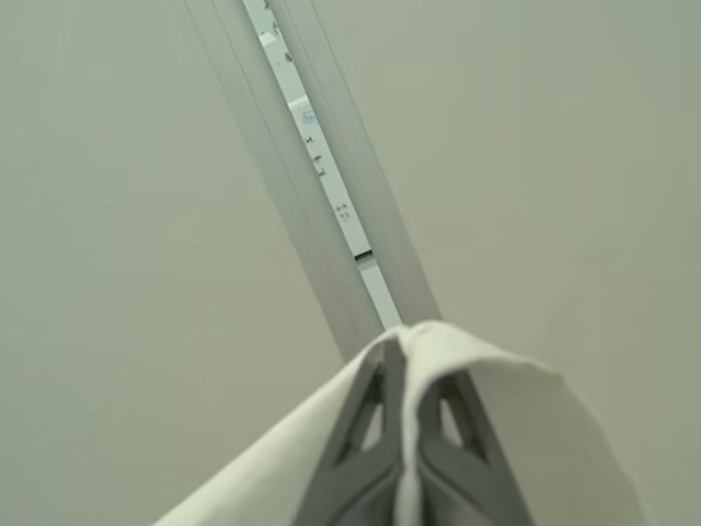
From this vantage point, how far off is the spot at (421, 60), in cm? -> Approximately 53.9 cm.
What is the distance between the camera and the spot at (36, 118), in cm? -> Approximately 57.4 cm.
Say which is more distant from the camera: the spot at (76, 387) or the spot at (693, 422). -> The spot at (76, 387).
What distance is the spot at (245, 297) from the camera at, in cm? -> Approximately 55.6 cm.
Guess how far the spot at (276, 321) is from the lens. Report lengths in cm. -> Approximately 55.4 cm.
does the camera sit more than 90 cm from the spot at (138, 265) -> No.
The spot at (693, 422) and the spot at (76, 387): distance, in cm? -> Approximately 49.6 cm.
